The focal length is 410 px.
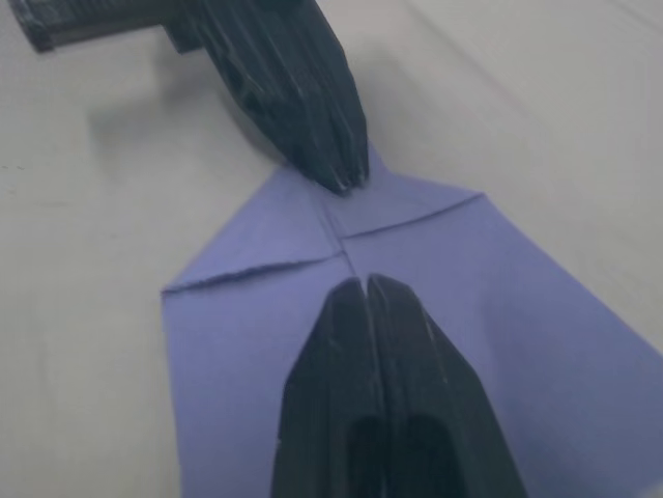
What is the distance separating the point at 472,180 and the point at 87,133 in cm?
12.6

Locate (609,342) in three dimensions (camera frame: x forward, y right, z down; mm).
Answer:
(102, 71, 25)

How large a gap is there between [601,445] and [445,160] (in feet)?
0.30

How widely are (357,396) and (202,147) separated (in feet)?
0.33

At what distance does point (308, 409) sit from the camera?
5.9 centimetres

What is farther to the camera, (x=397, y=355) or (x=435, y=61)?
(x=435, y=61)

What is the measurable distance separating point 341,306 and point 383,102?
0.11m

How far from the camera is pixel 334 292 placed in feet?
0.27

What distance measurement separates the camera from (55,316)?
3.67 inches

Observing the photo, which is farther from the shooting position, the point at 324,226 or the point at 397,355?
the point at 324,226

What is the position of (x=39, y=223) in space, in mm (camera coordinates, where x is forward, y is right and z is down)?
(107, -78, -6)

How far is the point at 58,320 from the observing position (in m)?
0.09

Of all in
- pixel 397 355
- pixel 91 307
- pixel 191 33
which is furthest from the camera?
pixel 191 33

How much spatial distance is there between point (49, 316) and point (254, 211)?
56 mm

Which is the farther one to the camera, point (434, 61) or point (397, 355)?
point (434, 61)

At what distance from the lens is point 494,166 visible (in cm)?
14.2

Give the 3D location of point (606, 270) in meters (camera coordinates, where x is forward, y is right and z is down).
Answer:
(0.120, 0.082, 0.007)

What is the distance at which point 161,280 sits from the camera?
0.333 ft

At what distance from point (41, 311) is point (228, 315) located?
0.04 metres

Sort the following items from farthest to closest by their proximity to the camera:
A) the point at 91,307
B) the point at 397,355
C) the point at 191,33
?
the point at 191,33 → the point at 91,307 → the point at 397,355

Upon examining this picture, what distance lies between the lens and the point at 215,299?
0.332ft

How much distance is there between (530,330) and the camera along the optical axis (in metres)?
0.10

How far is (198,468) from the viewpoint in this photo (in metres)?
0.08
